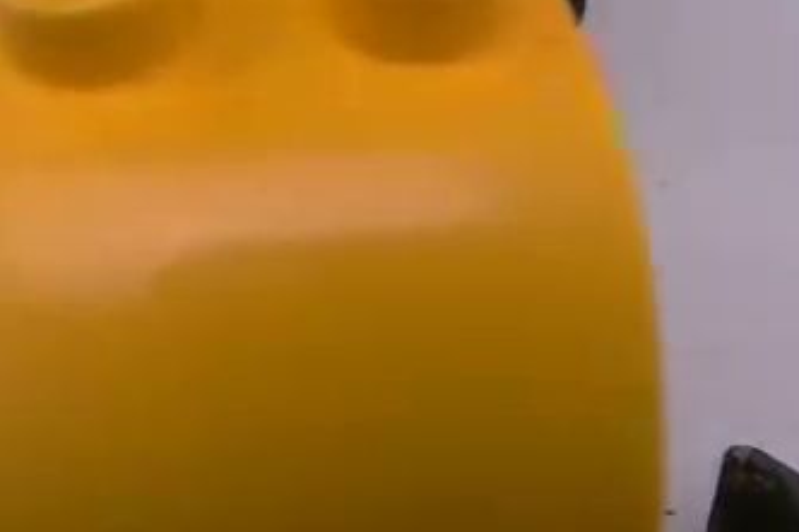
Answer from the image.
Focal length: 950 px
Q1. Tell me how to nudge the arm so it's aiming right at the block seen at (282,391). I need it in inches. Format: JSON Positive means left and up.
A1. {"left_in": 0.1, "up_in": 1.8}

